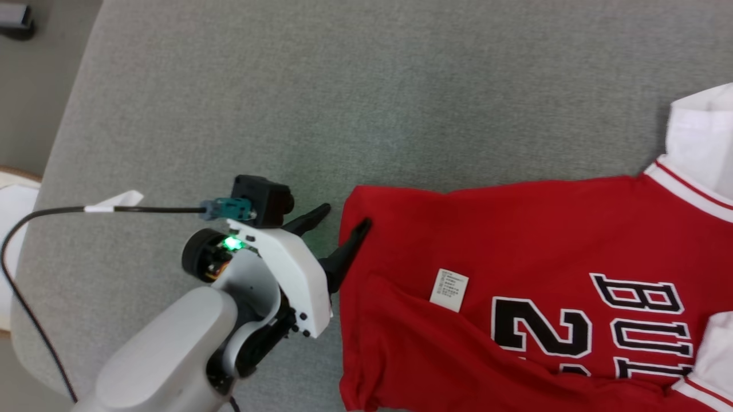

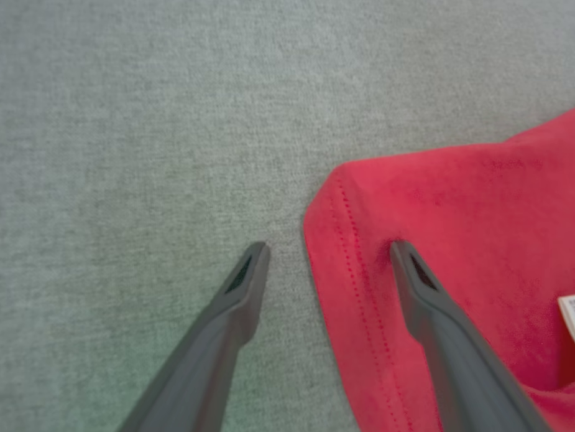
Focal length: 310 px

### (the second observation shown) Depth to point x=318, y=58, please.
5 inches

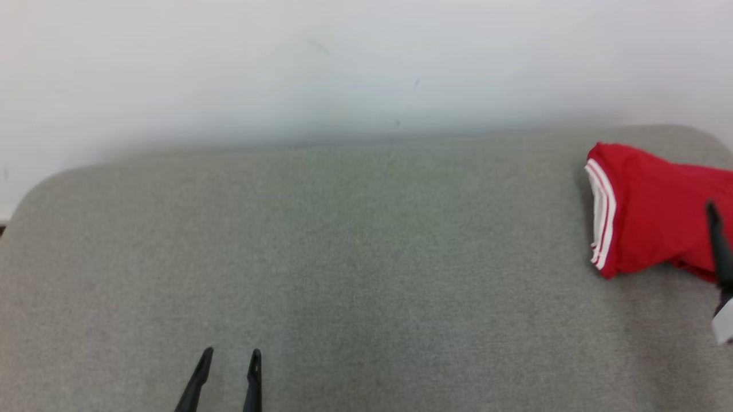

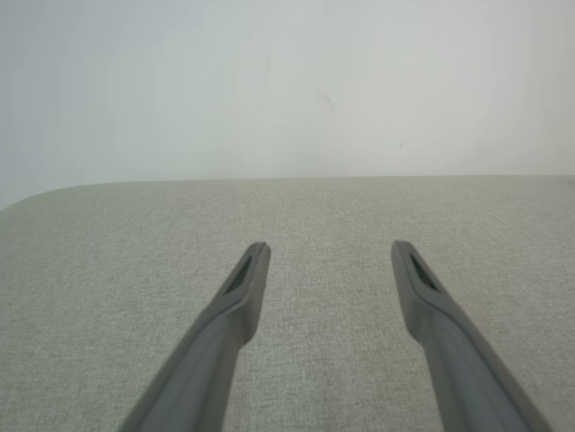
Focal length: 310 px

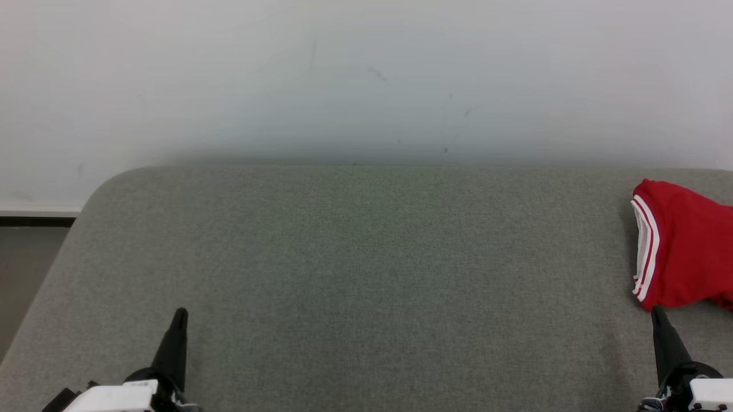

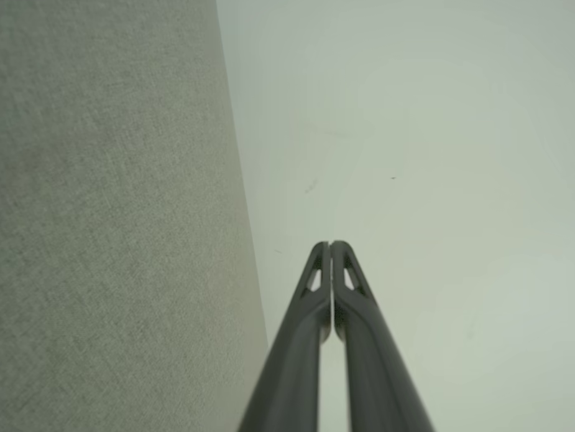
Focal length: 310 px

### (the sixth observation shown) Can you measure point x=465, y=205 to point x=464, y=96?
7 inches

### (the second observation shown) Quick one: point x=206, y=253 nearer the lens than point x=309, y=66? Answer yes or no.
yes

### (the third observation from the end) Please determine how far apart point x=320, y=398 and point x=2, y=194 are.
30 inches

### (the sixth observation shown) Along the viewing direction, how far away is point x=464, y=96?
17 inches

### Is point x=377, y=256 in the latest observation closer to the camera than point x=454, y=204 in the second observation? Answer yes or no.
no

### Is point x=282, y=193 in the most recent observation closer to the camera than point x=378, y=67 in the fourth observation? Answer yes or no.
no

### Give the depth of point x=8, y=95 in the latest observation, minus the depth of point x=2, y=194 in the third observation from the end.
-21 inches

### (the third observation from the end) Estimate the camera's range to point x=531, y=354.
7 inches

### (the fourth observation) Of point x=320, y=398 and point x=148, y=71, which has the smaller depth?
point x=320, y=398

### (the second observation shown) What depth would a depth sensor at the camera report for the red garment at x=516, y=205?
5 inches

